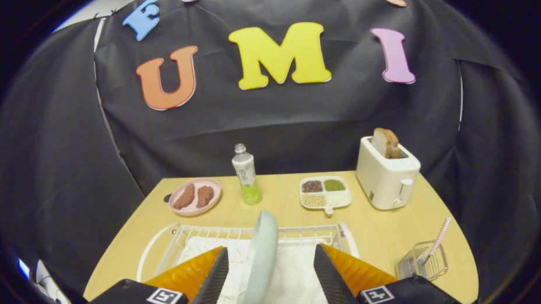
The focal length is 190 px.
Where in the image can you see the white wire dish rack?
(196, 234)

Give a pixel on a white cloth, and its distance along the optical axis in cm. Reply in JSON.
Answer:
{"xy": [295, 287], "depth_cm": 27.6}

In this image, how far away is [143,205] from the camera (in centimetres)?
60.9

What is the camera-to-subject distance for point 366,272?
8.0 centimetres

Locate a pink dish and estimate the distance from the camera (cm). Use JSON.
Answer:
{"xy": [195, 197], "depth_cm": 61.5}

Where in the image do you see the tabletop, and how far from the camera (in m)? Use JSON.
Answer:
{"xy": [406, 235], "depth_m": 0.351}

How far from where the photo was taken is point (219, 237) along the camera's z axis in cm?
43.2

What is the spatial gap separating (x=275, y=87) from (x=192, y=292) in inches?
27.82

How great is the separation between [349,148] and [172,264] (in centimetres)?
78.9

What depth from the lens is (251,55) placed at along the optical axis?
0.611m

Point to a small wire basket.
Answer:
(422, 261)

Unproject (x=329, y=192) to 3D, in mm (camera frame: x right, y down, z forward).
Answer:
(189, 144, 565)

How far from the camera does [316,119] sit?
71.3 cm

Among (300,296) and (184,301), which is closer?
(184,301)

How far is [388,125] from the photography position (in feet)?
2.248

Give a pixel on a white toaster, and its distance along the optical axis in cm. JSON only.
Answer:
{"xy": [387, 176], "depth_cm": 42.0}

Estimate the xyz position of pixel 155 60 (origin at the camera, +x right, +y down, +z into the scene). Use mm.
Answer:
(-480, -473, 594)

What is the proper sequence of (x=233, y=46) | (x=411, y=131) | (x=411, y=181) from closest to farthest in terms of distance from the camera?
(x=411, y=181), (x=233, y=46), (x=411, y=131)

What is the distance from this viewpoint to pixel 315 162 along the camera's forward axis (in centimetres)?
79.4

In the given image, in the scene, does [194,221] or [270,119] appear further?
[270,119]

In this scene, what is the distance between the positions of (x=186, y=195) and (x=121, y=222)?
0.526 m

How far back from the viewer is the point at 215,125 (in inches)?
29.22

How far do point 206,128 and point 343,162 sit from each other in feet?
1.992
